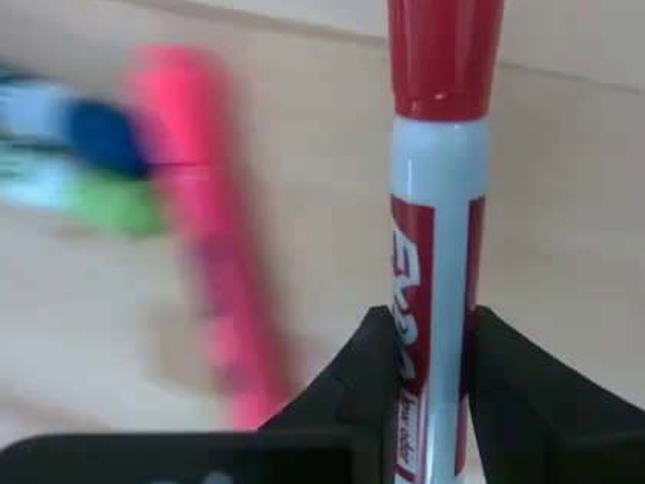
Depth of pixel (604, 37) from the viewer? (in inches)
4.1 inches
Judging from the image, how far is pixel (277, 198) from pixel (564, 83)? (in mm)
83 millimeters
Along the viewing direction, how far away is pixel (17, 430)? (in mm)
240 millimeters
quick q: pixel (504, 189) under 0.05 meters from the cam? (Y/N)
N
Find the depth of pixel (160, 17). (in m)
0.137 meters
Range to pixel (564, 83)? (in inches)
4.4 inches
